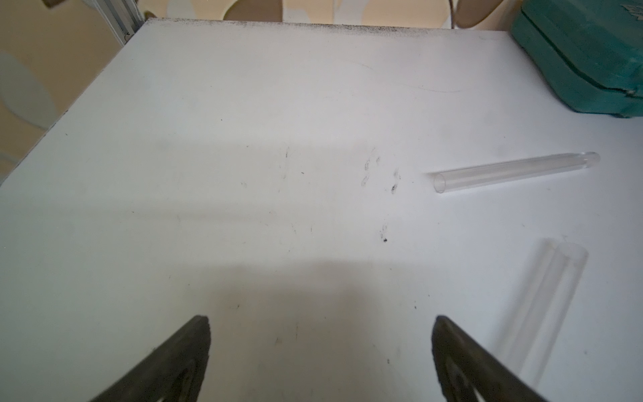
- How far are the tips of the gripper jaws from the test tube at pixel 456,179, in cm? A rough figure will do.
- 16 cm.
